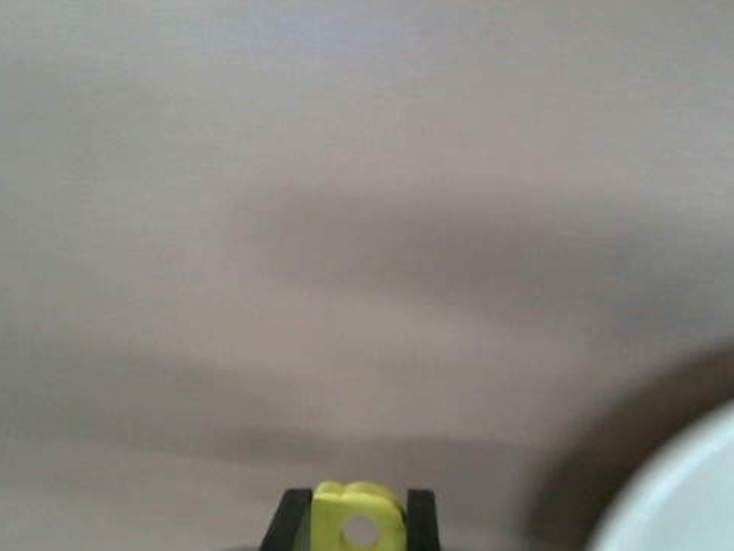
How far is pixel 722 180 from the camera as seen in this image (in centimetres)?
17.9

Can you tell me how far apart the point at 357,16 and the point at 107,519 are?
7.77 inches

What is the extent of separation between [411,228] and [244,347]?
6.9 cm

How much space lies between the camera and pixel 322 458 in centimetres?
21.0

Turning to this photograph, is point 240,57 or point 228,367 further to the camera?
point 228,367

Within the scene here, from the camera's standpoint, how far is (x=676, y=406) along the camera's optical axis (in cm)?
19.8

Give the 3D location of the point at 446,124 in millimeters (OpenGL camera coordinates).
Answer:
(24, 45, -180)

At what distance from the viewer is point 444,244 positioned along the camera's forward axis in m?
0.189

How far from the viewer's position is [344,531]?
0.483 feet

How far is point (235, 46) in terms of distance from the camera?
0.584ft

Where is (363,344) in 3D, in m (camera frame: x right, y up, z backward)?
(-0.001, -0.023, -0.199)

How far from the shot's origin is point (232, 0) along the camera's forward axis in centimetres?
17.5

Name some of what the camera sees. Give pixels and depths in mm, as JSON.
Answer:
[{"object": "beige plate", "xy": [702, 538], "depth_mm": 206}]

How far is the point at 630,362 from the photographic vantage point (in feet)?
0.639

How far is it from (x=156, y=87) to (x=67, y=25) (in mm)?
29

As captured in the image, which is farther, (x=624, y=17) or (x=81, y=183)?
(x=81, y=183)

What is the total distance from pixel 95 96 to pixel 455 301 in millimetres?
127
